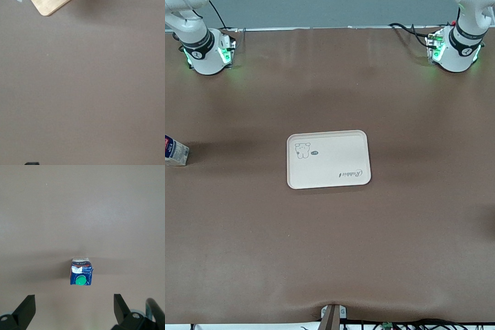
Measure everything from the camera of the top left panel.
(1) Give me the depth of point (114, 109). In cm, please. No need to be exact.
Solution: 65 cm.
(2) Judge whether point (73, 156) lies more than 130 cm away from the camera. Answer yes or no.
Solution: No.
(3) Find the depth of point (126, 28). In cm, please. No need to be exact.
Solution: 62 cm.
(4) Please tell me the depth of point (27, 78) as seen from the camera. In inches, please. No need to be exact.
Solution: 28 in.
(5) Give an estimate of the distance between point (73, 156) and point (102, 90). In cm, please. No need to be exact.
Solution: 19 cm.
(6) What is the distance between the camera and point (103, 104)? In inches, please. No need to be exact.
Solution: 26 in.
